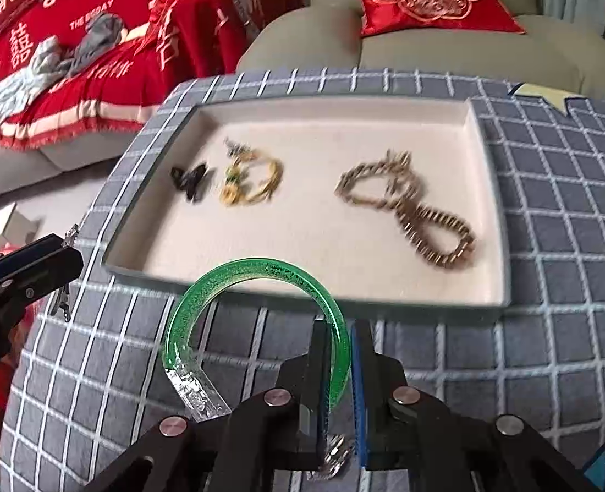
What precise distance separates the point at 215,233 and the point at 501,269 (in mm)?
213

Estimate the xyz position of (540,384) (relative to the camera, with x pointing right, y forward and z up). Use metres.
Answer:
(0.145, 0.159, -0.087)

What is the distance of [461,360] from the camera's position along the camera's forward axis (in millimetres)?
182

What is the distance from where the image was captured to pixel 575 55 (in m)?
0.49

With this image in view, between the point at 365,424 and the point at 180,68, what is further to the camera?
the point at 180,68

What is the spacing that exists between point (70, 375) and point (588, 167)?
52.2 centimetres

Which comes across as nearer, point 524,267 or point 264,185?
point 524,267

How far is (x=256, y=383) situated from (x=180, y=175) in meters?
0.20

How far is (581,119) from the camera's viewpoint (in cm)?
27.9

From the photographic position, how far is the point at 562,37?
1.759 feet

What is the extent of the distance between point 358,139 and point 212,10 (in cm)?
67.8

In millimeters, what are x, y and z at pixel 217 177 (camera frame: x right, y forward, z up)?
(-81, 309, 64)

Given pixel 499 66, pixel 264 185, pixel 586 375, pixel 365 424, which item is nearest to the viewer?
pixel 365 424

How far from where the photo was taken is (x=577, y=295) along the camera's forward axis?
7.13 inches

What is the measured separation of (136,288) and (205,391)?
6.84 inches

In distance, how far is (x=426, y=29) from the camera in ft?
2.07

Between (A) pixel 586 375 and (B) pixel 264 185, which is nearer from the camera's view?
(A) pixel 586 375

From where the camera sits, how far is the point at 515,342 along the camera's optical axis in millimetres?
178

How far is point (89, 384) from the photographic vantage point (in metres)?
0.22

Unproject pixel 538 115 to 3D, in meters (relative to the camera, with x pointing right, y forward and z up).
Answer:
(0.261, 0.291, 0.149)

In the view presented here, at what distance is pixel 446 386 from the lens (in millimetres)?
175

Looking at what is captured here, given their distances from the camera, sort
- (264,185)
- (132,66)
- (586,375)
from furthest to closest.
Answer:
(132,66) > (264,185) > (586,375)

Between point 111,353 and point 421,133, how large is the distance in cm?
33.5
